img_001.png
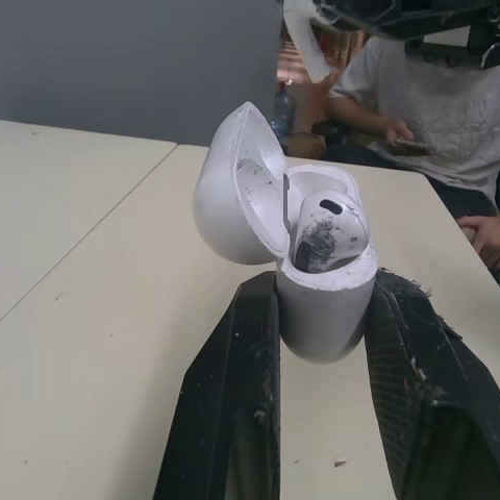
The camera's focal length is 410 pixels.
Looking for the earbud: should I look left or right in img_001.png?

right

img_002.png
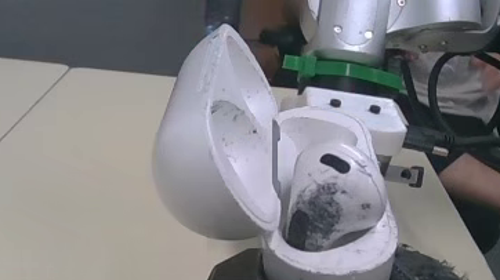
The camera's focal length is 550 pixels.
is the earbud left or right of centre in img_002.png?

right

